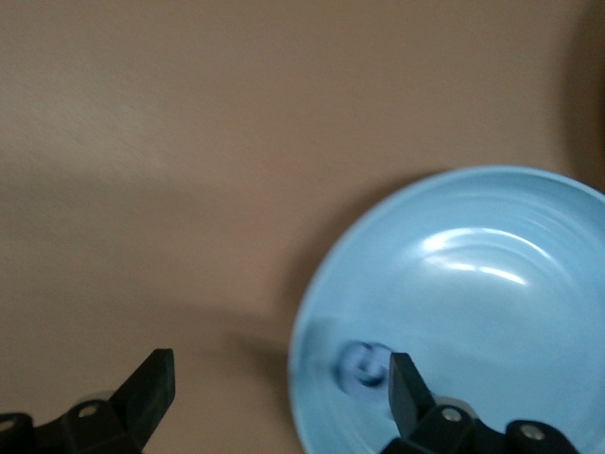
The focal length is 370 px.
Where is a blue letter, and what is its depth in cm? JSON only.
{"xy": [364, 365], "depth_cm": 19.3}
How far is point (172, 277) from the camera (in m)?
0.196
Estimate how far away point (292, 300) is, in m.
0.200
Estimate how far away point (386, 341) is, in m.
0.199
